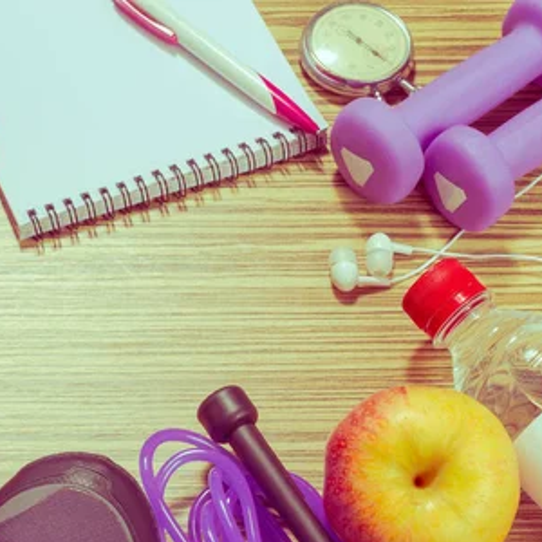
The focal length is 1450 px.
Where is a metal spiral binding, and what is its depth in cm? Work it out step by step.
Pixel: (179, 186)
Edge pixels: (31, 226), (324, 136)
Size in the image = √((324 - 31)² + (226 - 136)²) = 307 px
Actual size ≈ 13.2 cm
Distance = focal length × actual size / size in the image = 1450 × 13.2 / 307 = 62.3 cm
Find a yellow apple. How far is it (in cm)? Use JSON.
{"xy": [421, 485], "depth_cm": 55.8}
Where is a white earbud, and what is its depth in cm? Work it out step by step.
Pixel: (351, 273)
Edge pixels: (329, 259), (387, 288)
Size in the image = √((387 - 329)² + (288 - 259)²) = 65 px
Actual size ≈ 2.7 cm
Distance = focal length × actual size / size in the image = 1450 × 2.7 / 65 = 60.2 cm
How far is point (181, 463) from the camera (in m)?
0.586
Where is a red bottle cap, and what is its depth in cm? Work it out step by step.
Pixel: (441, 295)
Edge pixels: (412, 320), (470, 271)
Size in the image = √((470 - 412)² + (320 - 271)²) = 76 px
Actual size ≈ 3.0 cm
Distance = focal length × actual size / size in the image = 1450 × 3.0 / 76 = 57.2 cm
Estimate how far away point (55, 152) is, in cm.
62.6
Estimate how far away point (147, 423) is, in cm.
60.1
